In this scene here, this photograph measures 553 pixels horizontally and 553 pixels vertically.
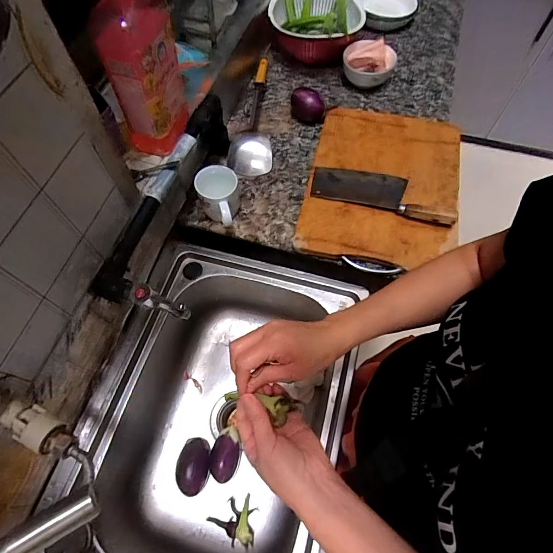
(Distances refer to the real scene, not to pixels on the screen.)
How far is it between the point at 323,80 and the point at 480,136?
1148 millimetres

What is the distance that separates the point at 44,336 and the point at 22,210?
16.3 cm

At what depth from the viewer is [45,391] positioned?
1.541 feet

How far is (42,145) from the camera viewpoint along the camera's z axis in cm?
37.9

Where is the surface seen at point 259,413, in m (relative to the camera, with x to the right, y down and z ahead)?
(-0.016, 0.131, 0.343)

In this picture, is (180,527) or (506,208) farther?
(506,208)

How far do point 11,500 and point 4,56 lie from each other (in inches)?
20.30

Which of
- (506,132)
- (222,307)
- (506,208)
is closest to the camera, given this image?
(222,307)

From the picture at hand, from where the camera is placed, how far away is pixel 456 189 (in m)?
0.699

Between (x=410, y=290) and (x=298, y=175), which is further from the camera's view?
(x=298, y=175)

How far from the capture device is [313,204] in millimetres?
692

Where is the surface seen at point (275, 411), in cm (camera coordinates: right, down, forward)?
(-0.1, 13.8, 36.5)

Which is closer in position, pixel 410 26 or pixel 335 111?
pixel 335 111

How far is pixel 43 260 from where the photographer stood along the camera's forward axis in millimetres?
414

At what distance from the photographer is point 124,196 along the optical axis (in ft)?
1.740

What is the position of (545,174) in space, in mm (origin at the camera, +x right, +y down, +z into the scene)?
(1259, -479, 1677)

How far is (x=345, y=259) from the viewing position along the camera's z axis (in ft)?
2.117

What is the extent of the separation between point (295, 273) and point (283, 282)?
0.096ft

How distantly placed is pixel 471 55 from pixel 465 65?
41 millimetres

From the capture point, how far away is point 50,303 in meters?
0.441

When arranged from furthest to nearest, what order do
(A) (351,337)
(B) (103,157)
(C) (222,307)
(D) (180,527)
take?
(C) (222,307), (D) (180,527), (B) (103,157), (A) (351,337)

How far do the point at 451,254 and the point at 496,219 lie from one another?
1.702m

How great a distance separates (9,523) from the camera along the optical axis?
457 millimetres
